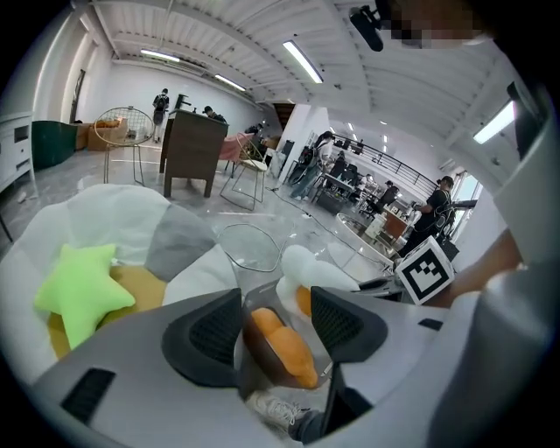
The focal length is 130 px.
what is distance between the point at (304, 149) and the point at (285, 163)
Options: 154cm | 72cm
72cm
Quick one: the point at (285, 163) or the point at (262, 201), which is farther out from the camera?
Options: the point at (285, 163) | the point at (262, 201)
the point at (285, 163)
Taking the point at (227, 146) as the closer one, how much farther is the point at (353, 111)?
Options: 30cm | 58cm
58cm
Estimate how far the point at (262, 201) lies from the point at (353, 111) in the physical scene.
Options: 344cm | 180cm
344cm
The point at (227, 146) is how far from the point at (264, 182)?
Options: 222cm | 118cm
118cm
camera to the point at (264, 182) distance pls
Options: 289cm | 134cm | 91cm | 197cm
289cm
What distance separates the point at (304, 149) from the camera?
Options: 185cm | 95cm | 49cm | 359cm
359cm
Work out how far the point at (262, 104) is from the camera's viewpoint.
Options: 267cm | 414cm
414cm
